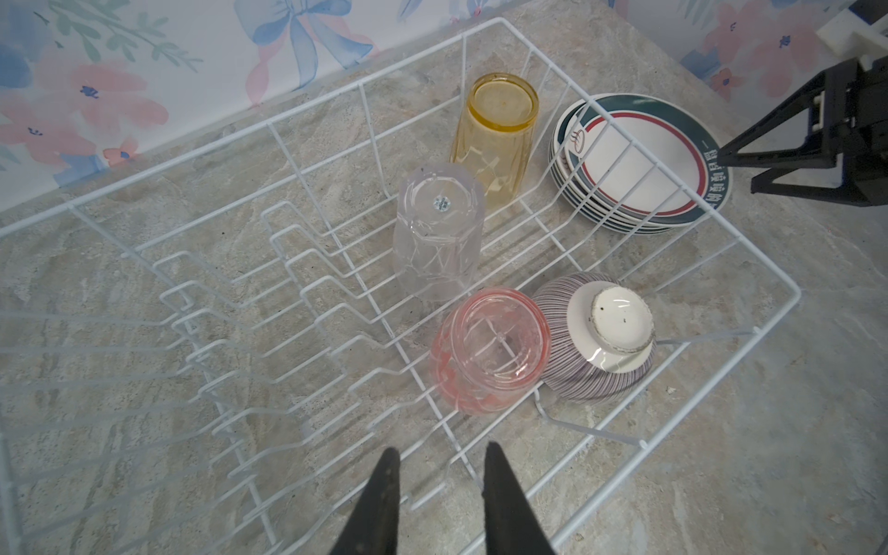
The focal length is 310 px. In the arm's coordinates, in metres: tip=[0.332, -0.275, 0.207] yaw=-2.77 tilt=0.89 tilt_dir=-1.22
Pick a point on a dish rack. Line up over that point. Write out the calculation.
Dish rack: pixel (217, 380)
Where the gripper would land: (427, 445)
Error right in the picture ~ -0.190 m
Error up in the picture ~ 0.053 m
Picture right, in the arm's axes = (cos(yaw), sin(yaw)) = (cos(-2.77), sin(-2.77)) = (-0.932, -0.363)
Picture up, in the arm's axes = (-sin(yaw), cos(yaw)) = (0.363, -0.932)
Move = error right * picture right + error up * picture up = -0.190 * (-0.932, -0.363) + 0.053 * (0.363, -0.932) = (0.196, 0.020) m
Target = tip + move = (0.332, -0.275) + (0.196, 0.020) = (0.528, -0.255) m
Distance to move = sqrt(0.196**2 + 0.020**2) = 0.197 m
Lined up before moving (within 0.02 m)? 0.197 >= 0.02, so no
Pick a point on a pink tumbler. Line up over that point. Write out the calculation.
Pink tumbler: pixel (491, 343)
Where the gripper would land: (427, 445)
Error right in the picture ~ 0.039 m
Error up in the picture ~ 0.056 m
Picture right, in the arm's axes = (cos(yaw), sin(yaw)) = (cos(-2.77), sin(-2.77)) = (-0.932, -0.363)
Picture up, in the arm's axes = (-sin(yaw), cos(yaw)) = (0.363, -0.932)
Move = error right * picture right + error up * picture up = 0.039 * (-0.932, -0.363) + 0.056 * (0.363, -0.932) = (-0.016, -0.066) m
Target = tip + move = (0.332, -0.275) + (-0.016, -0.066) = (0.316, -0.341) m
Distance to move = sqrt((-0.016)**2 + (-0.066)**2) = 0.068 m
Lined up before moving (within 0.02 m)? 0.068 >= 0.02, so no
